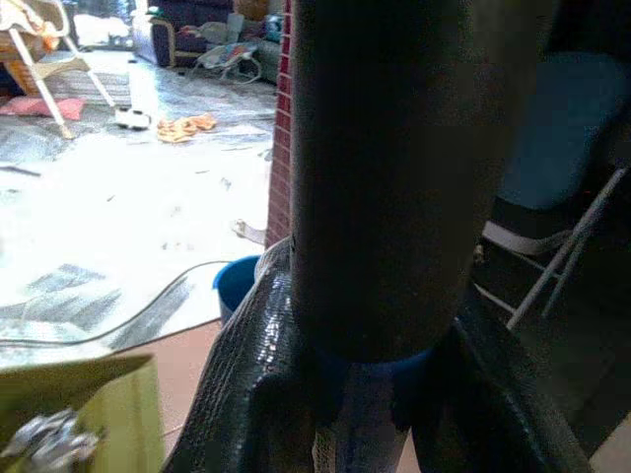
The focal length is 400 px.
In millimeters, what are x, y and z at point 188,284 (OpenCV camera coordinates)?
(-408, 169, 1260)

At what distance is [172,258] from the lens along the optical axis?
1360 mm

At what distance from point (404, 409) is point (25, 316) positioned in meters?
1.286

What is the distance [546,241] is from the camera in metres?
0.957

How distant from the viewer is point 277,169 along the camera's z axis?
1.212m

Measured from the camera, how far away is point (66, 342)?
1009mm

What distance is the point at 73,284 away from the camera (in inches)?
46.75

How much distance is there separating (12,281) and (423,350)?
56.39 inches

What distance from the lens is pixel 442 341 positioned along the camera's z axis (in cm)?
6.1

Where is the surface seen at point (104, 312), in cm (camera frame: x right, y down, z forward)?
(-59.5, 22.9, 110.8)

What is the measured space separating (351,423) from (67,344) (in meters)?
1.162

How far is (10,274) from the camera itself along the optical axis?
1.183 meters

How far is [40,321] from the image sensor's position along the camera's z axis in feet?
3.448

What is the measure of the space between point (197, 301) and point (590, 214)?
110.9cm

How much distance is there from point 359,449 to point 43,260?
4.838ft

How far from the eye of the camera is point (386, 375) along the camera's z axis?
6.0 cm

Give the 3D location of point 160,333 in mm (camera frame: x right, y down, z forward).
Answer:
(-426, 278, 1076)
